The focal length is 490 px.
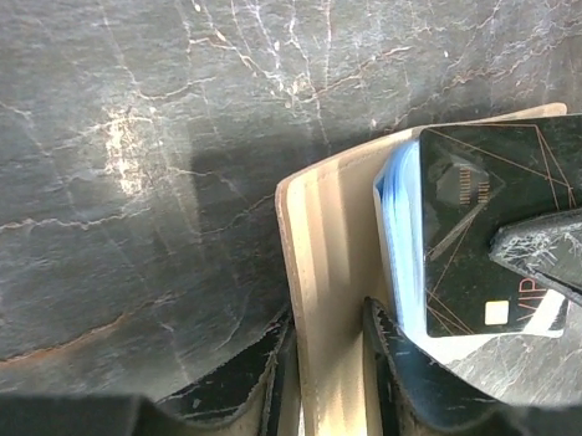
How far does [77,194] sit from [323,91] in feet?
0.229

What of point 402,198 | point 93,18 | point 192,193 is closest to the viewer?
point 93,18

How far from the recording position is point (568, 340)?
305mm

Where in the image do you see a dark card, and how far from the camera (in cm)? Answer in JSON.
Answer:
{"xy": [493, 199], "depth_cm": 16.0}

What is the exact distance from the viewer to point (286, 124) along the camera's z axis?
134 millimetres

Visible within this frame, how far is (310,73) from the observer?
0.135m

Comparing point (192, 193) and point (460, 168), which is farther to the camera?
point (460, 168)

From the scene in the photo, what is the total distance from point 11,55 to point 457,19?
13.3 centimetres

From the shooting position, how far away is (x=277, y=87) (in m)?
0.130

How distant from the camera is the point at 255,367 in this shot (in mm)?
92

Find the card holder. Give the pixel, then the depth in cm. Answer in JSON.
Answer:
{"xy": [325, 236], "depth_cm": 13.4}

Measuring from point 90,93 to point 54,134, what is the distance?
0.011 meters

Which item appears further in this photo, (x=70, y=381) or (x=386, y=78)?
(x=386, y=78)

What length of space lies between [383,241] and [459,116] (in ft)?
0.206

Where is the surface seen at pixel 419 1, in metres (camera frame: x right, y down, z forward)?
(0.040, -0.067, 0.153)

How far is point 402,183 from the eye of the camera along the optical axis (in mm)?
151

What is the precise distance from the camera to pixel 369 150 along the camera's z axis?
0.148 m

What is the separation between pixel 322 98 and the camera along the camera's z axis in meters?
0.139

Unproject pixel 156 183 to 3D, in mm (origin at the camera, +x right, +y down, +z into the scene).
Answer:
(-31, -8, 117)
